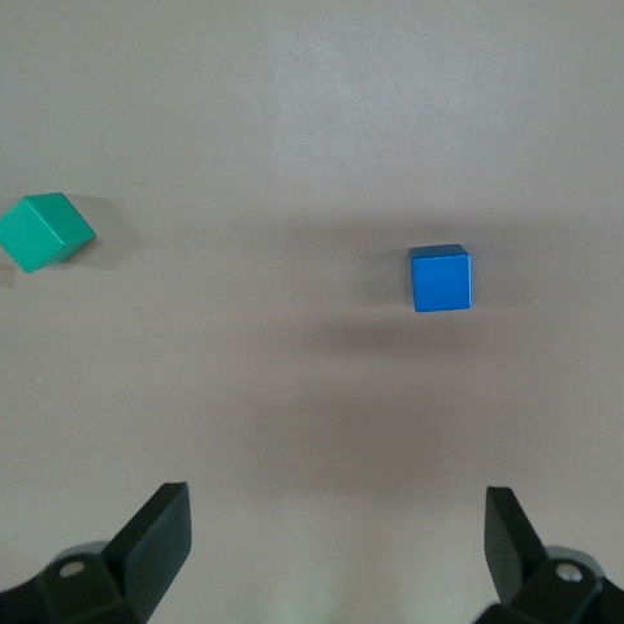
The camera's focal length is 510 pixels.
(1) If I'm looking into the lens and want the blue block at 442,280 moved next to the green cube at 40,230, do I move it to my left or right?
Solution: Right.
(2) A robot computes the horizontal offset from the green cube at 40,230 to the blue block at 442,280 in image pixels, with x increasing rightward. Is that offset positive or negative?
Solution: Positive.
